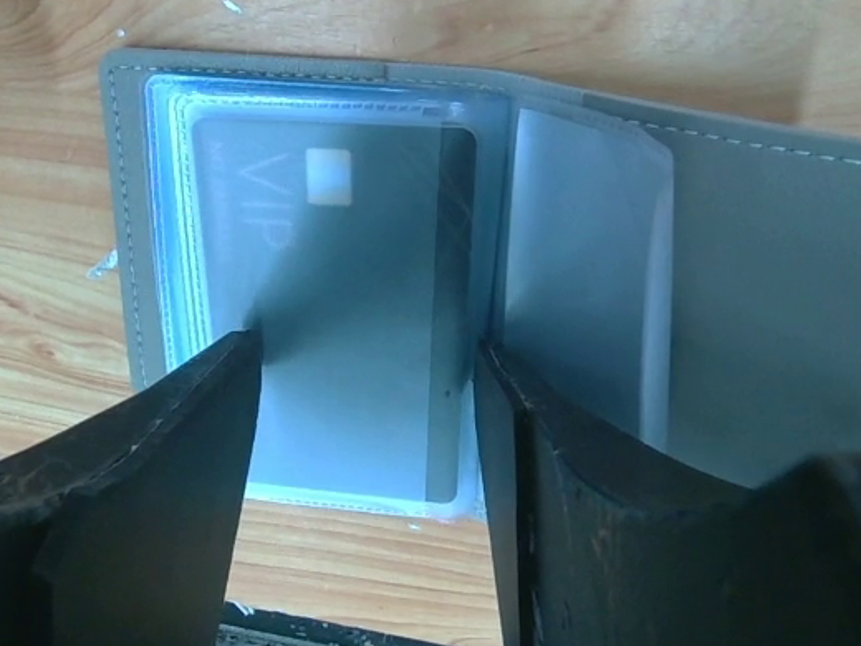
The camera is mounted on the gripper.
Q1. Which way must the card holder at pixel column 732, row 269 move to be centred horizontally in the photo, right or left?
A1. Left

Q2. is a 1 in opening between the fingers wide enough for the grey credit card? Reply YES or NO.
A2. NO

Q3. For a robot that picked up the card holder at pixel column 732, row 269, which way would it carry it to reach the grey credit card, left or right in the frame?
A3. Left

